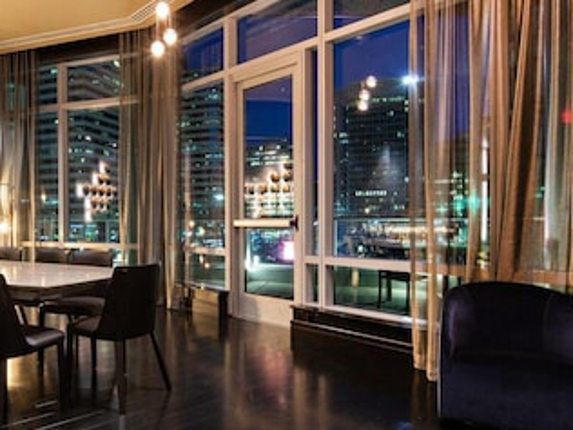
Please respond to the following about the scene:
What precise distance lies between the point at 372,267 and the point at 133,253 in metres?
3.25

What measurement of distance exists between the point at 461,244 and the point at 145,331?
86.8 inches

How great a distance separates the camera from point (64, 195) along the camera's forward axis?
6.87 metres

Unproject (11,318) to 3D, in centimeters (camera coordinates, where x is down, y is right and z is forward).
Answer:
(53, -142, 237)

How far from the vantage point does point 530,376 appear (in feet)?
8.86

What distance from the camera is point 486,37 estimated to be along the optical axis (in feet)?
11.6

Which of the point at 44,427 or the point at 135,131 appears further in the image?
the point at 135,131

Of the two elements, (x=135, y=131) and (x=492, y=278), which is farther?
(x=135, y=131)

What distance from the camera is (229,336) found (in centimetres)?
473

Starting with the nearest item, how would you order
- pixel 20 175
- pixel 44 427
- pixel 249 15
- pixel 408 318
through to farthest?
pixel 44 427, pixel 408 318, pixel 249 15, pixel 20 175

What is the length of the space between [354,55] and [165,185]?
2.65m

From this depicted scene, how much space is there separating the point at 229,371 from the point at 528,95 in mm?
2676

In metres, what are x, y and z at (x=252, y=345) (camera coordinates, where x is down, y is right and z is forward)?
(1.16, -0.33, 4.43)

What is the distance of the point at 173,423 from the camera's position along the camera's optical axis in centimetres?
266

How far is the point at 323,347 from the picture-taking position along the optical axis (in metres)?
4.39

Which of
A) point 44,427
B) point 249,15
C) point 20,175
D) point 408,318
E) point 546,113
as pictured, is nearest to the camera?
point 44,427

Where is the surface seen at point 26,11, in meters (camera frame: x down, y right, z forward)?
(-2.43, -3.11, 5.58)

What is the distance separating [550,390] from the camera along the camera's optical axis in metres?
2.67

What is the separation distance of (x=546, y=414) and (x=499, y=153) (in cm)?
156

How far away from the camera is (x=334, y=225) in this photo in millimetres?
4844

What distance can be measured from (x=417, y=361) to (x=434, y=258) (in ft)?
2.49

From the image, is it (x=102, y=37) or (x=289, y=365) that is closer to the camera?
(x=289, y=365)

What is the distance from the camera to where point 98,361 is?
3781 millimetres
